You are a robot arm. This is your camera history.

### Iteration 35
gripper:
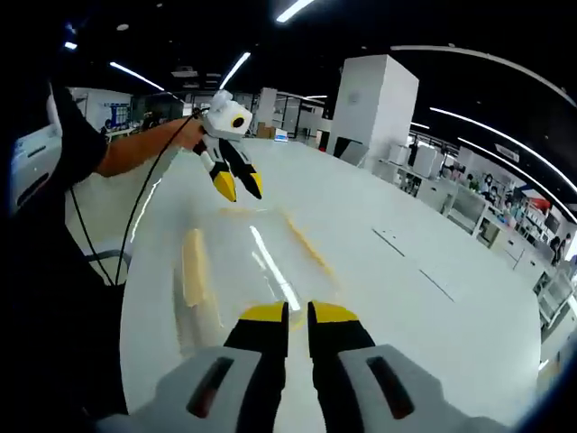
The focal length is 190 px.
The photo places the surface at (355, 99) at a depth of 2811mm.
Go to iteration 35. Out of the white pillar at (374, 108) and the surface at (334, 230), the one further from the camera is the white pillar at (374, 108).
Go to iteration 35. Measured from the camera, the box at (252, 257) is 333mm away.

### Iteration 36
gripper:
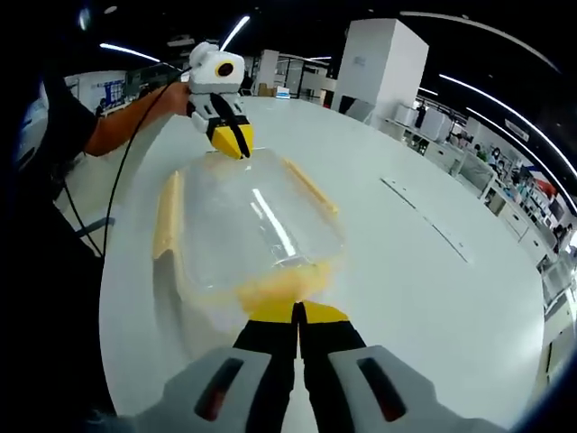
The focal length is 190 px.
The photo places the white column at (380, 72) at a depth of 2074mm.
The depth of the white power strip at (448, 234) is 329mm.
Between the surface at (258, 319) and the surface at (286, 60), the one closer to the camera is the surface at (258, 319).
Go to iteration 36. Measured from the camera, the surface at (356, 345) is 63mm away.
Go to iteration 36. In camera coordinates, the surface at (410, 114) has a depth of 2069mm.
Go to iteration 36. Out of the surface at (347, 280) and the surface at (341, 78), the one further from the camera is the surface at (341, 78).
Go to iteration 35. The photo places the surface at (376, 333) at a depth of 229mm.
